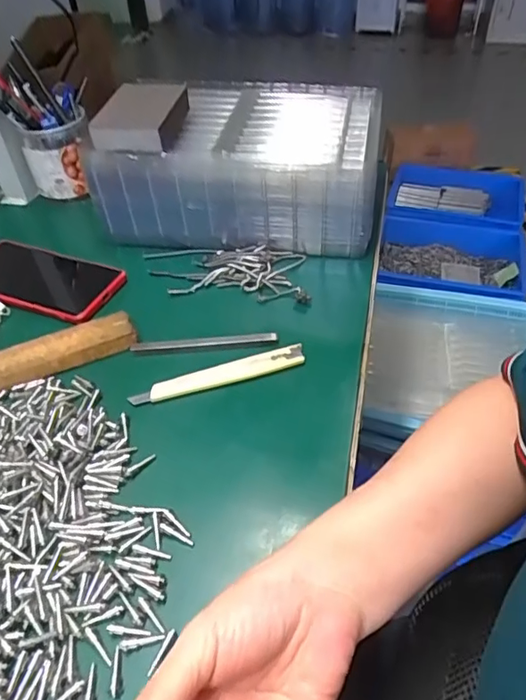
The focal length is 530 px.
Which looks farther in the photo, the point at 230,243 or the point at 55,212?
the point at 55,212

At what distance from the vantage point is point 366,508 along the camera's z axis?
0.288m

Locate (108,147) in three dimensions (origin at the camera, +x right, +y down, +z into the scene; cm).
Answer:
(-13.9, -18.2, 47.5)

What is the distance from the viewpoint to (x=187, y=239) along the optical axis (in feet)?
1.769

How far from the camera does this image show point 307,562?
263mm

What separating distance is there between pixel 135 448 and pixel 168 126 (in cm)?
29.5

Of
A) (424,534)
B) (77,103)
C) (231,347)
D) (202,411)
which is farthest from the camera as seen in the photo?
(77,103)

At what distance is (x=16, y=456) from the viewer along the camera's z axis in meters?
0.358

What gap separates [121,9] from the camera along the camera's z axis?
230.4 cm

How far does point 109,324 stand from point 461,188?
155.2 centimetres

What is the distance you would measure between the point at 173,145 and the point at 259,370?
0.231 metres

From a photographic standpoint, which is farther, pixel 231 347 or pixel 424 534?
pixel 231 347

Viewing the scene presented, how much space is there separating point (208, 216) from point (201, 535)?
1.005 feet

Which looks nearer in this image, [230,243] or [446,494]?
[446,494]

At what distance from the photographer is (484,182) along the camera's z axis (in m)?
1.698

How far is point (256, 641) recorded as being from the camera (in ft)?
0.760

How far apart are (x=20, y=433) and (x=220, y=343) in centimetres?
16.5

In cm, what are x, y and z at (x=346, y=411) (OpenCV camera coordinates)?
(6.3, 4.6, 39.8)

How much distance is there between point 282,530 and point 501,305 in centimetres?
66.3

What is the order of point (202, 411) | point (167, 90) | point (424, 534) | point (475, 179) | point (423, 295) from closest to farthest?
point (424, 534) → point (202, 411) → point (167, 90) → point (423, 295) → point (475, 179)

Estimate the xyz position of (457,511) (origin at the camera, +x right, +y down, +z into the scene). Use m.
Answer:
(0.107, 0.089, 0.292)

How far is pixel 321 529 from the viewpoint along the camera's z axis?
10.99 inches

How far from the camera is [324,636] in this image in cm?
24.1
